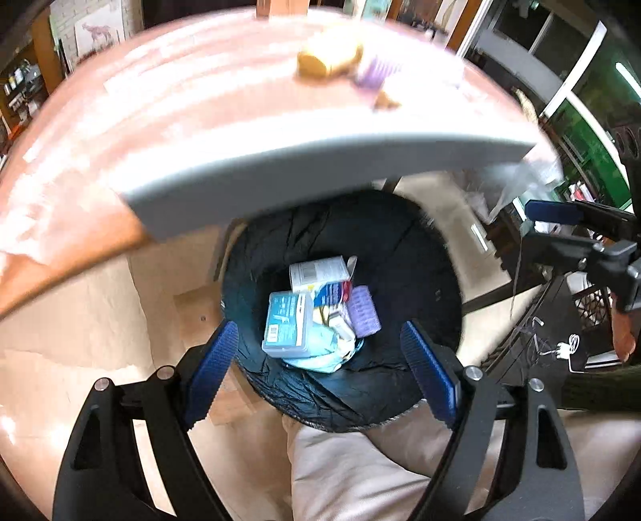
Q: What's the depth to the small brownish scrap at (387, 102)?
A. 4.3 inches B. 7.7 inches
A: A
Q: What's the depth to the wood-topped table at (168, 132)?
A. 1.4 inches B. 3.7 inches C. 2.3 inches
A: B
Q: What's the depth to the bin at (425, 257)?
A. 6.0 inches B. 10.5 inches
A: B
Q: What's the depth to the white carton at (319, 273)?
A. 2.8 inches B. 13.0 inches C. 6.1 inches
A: B
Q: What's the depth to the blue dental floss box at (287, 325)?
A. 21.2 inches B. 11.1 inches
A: B
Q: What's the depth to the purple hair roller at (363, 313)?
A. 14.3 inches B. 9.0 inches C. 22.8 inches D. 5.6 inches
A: A
